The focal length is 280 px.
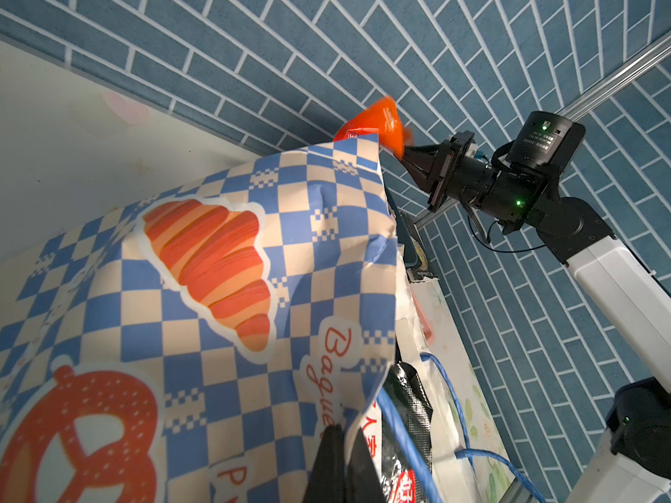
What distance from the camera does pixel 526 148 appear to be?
33.3cm

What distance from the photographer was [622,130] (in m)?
0.672

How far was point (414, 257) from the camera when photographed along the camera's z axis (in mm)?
756

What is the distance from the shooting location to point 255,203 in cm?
13.7

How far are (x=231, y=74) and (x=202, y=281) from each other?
0.450 metres

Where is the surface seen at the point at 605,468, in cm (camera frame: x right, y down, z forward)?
(33.1, 24.8, 32.0)

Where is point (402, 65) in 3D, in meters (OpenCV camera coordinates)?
(0.123, -0.317, 0.528)

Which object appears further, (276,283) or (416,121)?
(416,121)

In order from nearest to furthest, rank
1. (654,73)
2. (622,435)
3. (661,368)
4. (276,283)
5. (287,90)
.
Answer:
(276,283) < (661,368) < (622,435) < (287,90) < (654,73)

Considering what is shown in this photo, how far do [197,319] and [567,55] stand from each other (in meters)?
0.837

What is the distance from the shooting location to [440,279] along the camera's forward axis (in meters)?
0.942

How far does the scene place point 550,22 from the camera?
53.1 centimetres

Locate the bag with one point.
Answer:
(210, 305)

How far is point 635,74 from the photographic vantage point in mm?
663

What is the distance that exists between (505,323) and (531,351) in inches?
3.58

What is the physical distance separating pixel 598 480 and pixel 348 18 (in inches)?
26.62

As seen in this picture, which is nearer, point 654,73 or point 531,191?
point 531,191

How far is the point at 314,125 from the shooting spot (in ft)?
1.909
